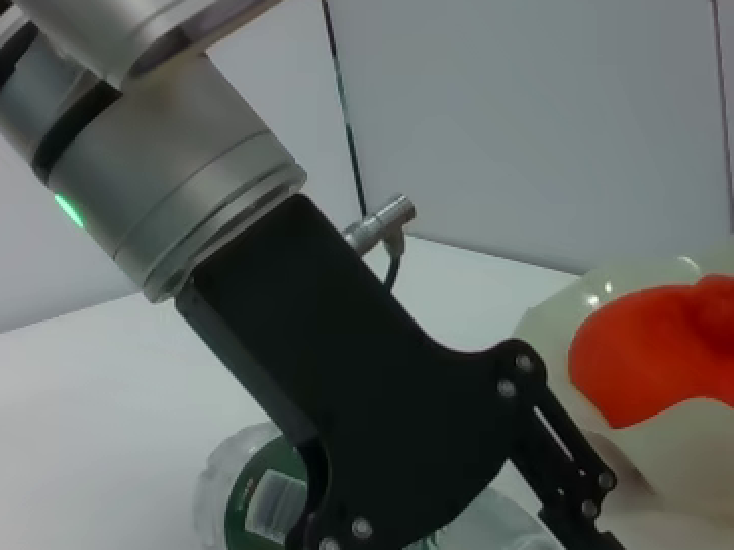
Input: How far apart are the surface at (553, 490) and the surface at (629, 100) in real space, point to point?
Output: ~39.8 cm
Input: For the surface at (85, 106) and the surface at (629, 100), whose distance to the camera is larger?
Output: The surface at (629, 100)
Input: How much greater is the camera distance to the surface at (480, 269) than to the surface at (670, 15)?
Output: ~17.5 cm
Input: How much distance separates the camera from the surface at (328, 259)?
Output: ~29.1 cm
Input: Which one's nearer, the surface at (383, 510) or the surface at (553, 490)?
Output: The surface at (383, 510)
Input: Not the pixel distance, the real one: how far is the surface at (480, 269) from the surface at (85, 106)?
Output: ~54.2 cm
